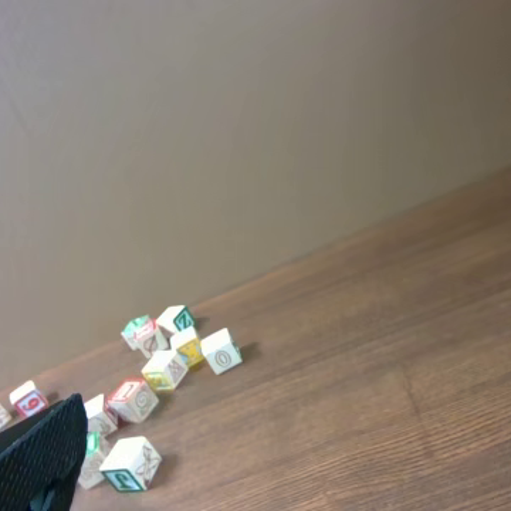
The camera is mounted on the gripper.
What is the distance that the fingertips are from the pale cube at <134, 399>? Tell me briefly.
Answer:
I estimate 15.9 inches.
What is the distance that the fingertips are from the white cube at <131, 466>? Tell me briefly.
Answer:
I estimate 12.7 inches.
